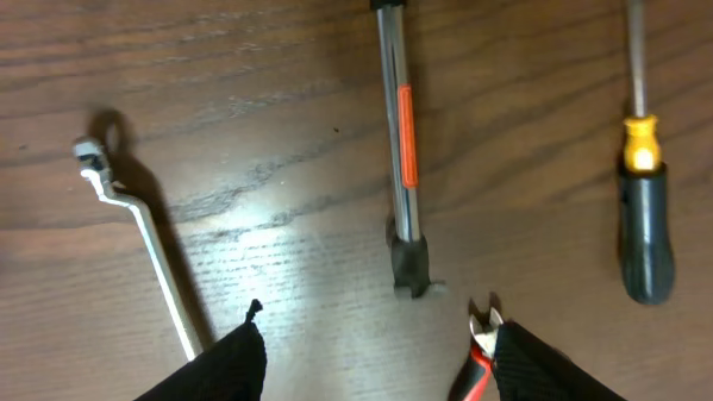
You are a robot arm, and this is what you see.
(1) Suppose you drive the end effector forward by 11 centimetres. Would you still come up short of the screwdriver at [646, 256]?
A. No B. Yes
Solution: A
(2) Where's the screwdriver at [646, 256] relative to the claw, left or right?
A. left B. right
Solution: B
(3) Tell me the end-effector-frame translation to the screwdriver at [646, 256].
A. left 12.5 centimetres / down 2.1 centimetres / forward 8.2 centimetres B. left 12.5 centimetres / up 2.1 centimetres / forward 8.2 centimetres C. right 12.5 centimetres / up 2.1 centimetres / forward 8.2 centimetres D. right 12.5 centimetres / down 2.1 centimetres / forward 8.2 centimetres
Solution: D
